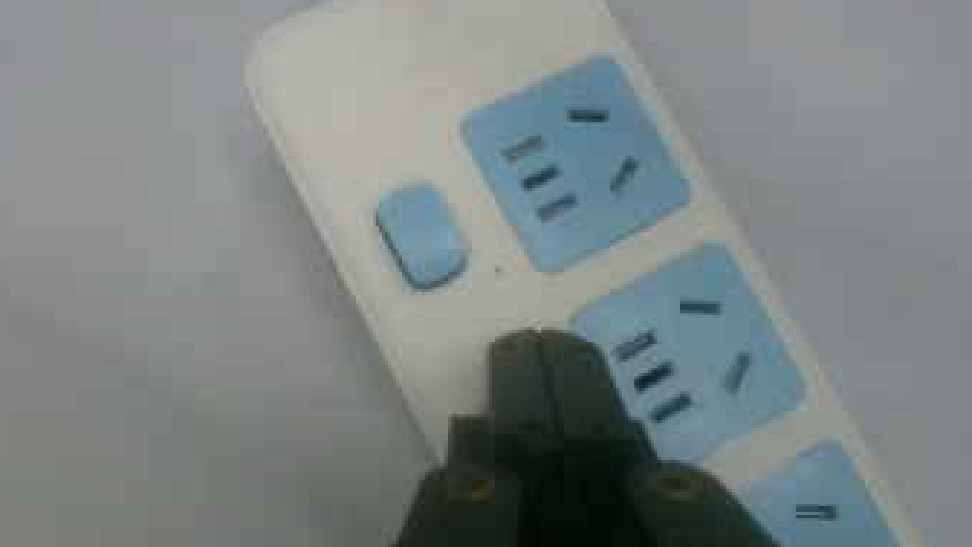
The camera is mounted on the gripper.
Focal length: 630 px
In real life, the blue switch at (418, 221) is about 0.7 inches long.
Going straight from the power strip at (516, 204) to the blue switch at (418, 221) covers 0.7 inches.
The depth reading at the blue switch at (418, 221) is 4.4 inches.
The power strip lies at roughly 4.5 inches from the camera.
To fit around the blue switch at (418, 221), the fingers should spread 0.5 inches.
